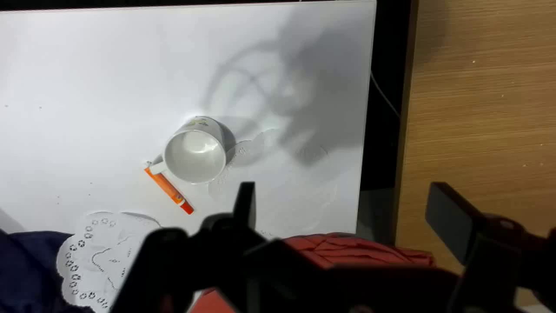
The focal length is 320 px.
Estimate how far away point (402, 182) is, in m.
0.668
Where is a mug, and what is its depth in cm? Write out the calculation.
Location: (193, 154)
Opposite edges: (179, 178), (217, 123)
Size in pixels = √((217 − 179)² + (178 − 123)²) = 67 px
Actual size ≈ 10.9 cm
Depth = focal length × actual size / size in pixels = 320 × 10.9 / 67 = 52.1 cm
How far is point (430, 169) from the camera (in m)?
0.661
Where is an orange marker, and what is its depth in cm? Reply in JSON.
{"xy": [159, 178], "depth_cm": 59.2}
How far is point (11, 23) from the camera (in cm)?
46.7
